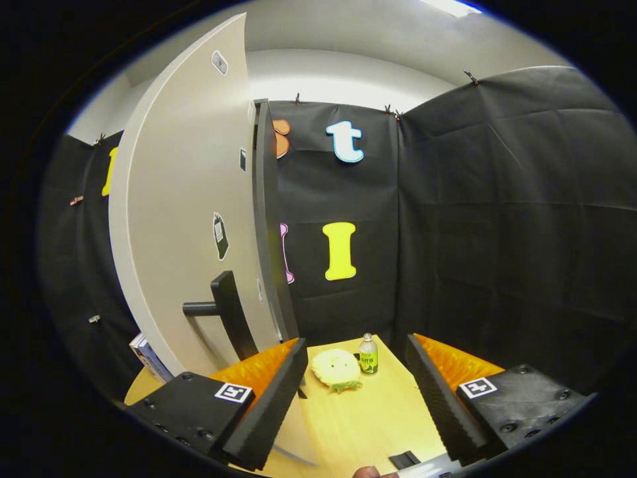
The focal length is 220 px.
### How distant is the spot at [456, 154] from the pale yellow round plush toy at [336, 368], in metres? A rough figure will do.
I'd say 1.04 metres.

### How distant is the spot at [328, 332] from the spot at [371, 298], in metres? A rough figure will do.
I'd say 0.31 metres.

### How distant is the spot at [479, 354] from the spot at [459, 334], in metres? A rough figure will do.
I'd say 0.16 metres.

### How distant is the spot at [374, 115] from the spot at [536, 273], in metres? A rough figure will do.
I'd say 1.12 metres.

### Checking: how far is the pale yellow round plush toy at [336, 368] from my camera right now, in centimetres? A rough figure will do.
Around 58 centimetres.

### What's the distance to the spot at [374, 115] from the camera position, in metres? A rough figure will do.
It's 0.96 metres away.

